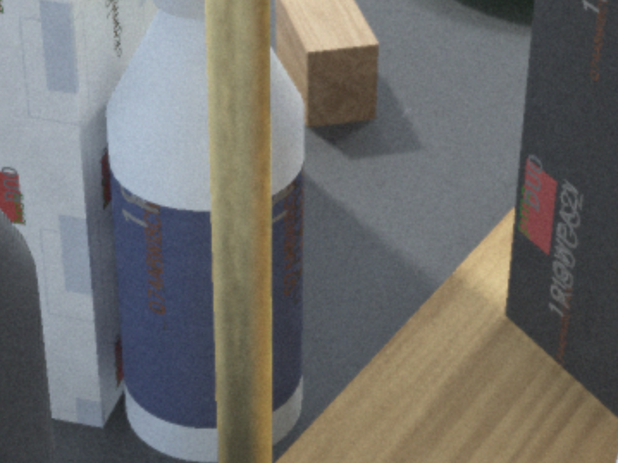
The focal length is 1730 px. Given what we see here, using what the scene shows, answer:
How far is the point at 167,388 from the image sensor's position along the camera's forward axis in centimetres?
56.9

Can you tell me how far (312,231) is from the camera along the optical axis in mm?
691

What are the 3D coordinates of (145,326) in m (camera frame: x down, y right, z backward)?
(0.030, -0.052, -0.559)

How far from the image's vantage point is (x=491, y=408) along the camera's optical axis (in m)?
0.585

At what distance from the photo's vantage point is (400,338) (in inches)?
24.21

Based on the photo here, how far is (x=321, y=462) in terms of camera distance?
22.19 inches

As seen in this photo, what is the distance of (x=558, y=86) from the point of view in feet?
1.811

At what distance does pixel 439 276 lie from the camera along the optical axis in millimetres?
668

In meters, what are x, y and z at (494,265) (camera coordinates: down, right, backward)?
(0.013, 0.070, -0.650)

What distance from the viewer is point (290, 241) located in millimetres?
549

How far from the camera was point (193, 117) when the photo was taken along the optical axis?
0.512 meters
